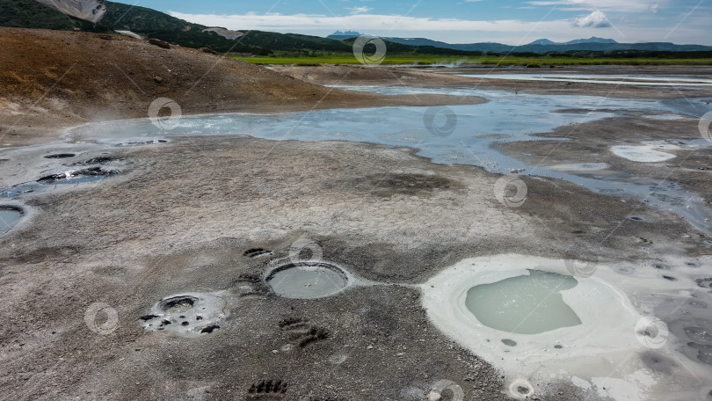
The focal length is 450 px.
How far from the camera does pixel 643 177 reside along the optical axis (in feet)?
39.6

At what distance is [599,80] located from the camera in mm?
50906

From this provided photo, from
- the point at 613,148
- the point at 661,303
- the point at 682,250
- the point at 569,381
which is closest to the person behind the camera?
the point at 569,381

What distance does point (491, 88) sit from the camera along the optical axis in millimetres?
42875

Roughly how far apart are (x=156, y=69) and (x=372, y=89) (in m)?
19.5

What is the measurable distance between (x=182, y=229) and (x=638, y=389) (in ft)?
24.1

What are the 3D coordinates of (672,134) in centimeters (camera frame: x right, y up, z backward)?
(1277, 265, -1816)

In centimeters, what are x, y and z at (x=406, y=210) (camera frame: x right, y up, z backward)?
(107, -21, -951)

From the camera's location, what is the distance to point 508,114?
24.2 metres

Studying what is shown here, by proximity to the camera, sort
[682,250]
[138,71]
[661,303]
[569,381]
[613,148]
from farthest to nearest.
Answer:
[138,71] > [613,148] > [682,250] > [661,303] > [569,381]

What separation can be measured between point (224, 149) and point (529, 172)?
31.9 ft

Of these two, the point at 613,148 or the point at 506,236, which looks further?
the point at 613,148

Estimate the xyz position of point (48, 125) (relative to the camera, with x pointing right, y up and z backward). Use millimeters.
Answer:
(-13278, 3248, -19422)

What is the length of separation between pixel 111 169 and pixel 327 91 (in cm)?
2224

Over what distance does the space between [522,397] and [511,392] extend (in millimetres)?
110

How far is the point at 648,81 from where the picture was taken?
49.1 metres

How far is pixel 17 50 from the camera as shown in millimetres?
24000

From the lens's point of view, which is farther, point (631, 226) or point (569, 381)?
point (631, 226)

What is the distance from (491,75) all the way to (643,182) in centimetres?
5618

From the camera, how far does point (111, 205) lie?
966 cm

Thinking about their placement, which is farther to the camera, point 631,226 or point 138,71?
point 138,71

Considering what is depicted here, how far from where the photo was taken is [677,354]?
5027 millimetres

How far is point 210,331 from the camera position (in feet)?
17.8
